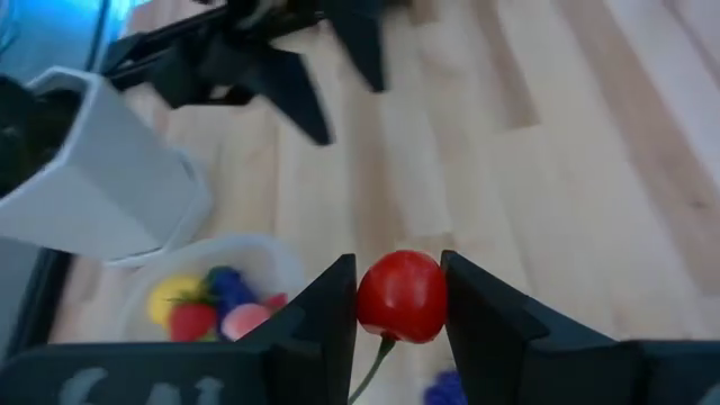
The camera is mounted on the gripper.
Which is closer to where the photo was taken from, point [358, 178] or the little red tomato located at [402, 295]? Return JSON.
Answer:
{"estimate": "little red tomato located at [402, 295]"}
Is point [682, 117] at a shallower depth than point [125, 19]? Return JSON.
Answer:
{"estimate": true}
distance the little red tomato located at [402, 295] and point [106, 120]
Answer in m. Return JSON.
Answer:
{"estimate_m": 0.275}
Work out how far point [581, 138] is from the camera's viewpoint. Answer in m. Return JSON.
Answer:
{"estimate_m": 0.286}
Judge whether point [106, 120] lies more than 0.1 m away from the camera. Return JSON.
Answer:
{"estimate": true}
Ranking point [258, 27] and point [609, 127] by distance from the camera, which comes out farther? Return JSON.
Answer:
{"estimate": "point [609, 127]"}
